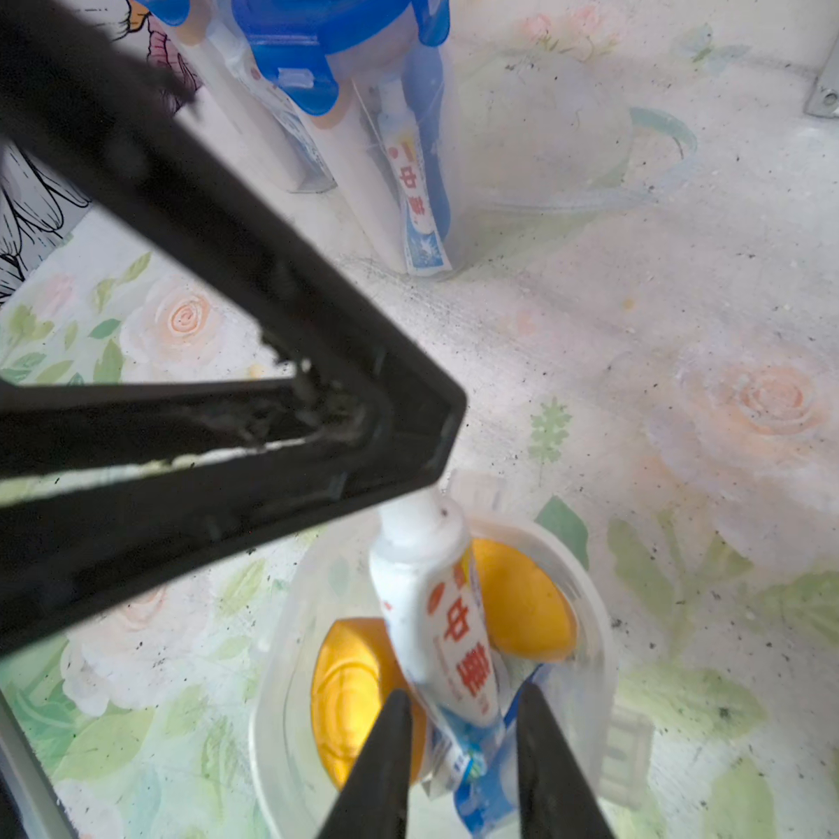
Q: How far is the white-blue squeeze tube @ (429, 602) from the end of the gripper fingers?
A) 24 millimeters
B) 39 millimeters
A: A) 24 millimeters
